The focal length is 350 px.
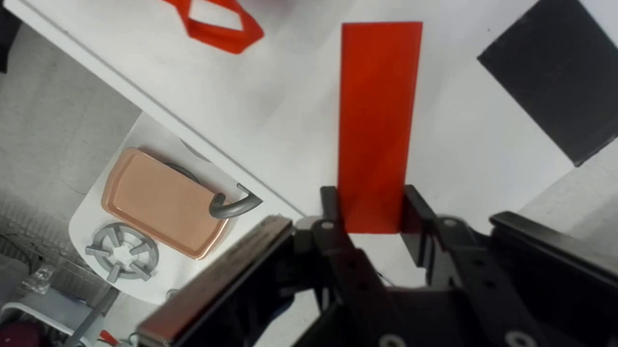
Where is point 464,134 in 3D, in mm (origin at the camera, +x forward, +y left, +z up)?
(199, -88, 22)

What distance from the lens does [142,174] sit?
0.625m

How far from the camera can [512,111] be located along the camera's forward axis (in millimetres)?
191

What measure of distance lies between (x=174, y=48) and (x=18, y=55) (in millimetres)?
1178

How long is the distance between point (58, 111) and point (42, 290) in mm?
567

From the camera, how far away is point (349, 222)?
6.66 inches

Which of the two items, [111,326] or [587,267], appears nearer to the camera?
[587,267]

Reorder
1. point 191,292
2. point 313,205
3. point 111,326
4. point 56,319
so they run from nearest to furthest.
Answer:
1. point 191,292
2. point 313,205
3. point 56,319
4. point 111,326

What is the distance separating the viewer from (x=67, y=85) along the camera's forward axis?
3.482ft

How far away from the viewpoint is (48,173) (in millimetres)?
1180

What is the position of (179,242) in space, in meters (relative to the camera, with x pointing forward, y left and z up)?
(0.675, 0.245, -0.131)

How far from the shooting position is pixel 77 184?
1183 mm

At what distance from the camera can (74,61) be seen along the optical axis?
1.032 meters

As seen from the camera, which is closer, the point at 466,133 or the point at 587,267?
the point at 587,267

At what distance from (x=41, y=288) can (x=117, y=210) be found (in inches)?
28.89

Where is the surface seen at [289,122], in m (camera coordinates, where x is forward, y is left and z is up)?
(0.209, 0.011, 0.030)

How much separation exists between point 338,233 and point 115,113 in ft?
3.756

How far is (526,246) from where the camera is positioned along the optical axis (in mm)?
113

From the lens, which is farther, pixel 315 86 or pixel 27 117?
pixel 27 117

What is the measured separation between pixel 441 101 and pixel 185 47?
0.474 ft

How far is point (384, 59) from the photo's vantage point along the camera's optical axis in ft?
0.463

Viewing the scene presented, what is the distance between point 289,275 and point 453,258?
5.2cm

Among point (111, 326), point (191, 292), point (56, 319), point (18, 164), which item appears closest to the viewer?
point (191, 292)
